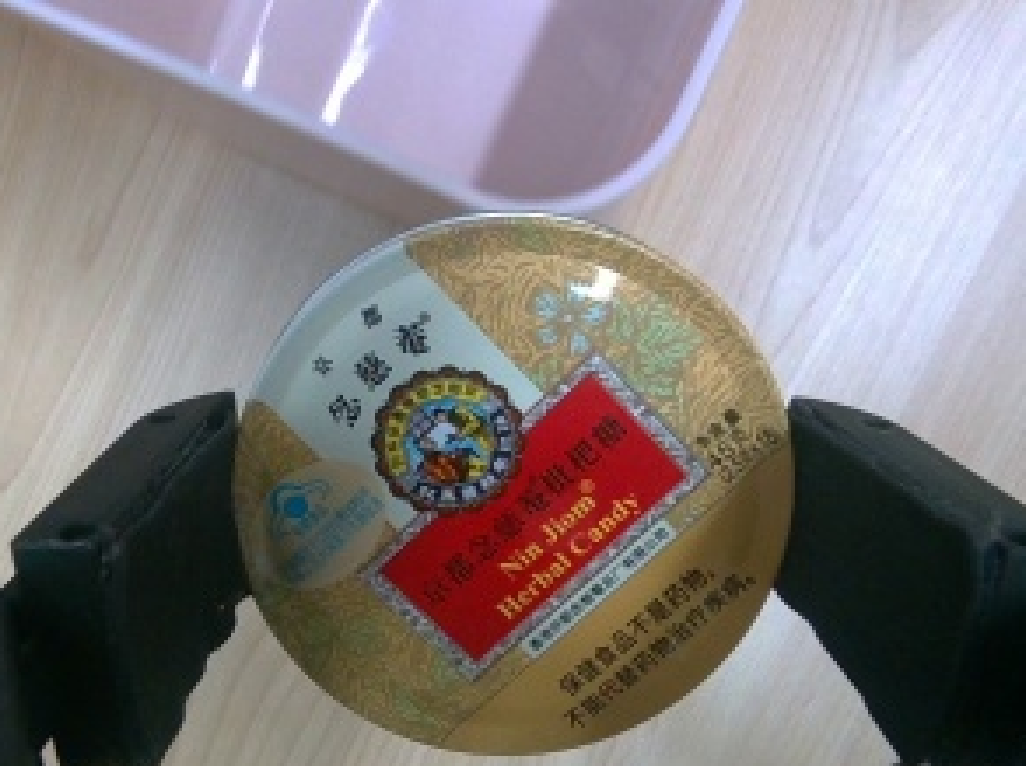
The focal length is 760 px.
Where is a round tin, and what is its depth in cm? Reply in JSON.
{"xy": [513, 491], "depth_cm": 8.6}
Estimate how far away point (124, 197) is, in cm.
26.6
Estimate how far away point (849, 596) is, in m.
0.08
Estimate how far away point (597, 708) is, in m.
0.09
